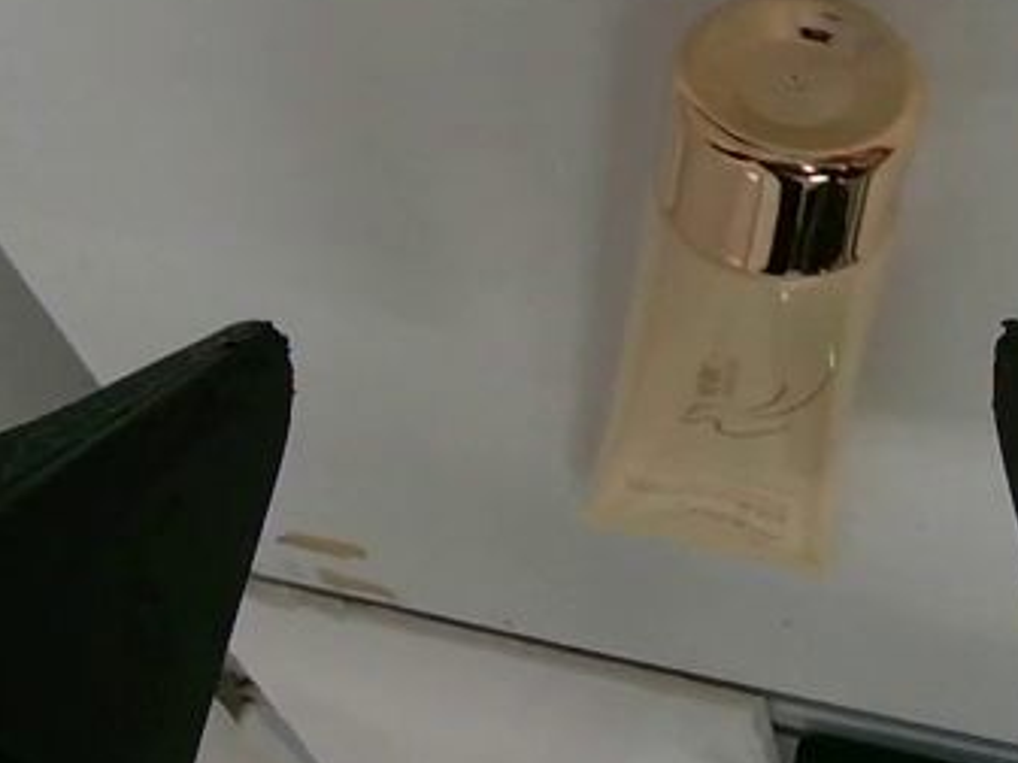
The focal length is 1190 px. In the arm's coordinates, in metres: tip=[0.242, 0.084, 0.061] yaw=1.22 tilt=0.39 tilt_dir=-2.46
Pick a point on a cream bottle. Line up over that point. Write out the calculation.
Cream bottle: at (798, 92)
Going straight down, the gripper lands at: (682, 251)
Error right in the picture ~ 0.014 m
Error up in the picture ~ 0.024 m
Picture right, in the arm's axes = (cos(yaw), sin(yaw)) = (cos(1.22), sin(1.22)) = (0.344, 0.939)
Picture up, in the arm's axes = (-sin(yaw), cos(yaw)) = (-0.939, 0.344)
Move = error right * picture right + error up * picture up = 0.014 * (0.344, 0.939) + 0.024 * (-0.939, 0.344) = (-0.018, 0.021) m
New position = tip + move = (0.242, 0.084) + (-0.018, 0.021) = (0.224, 0.105) m
Distance to move = sqrt((-0.018)**2 + 0.021**2) = 0.028 m
Lined up already (within 0.02 m)? 0.028 >= 0.02, so no
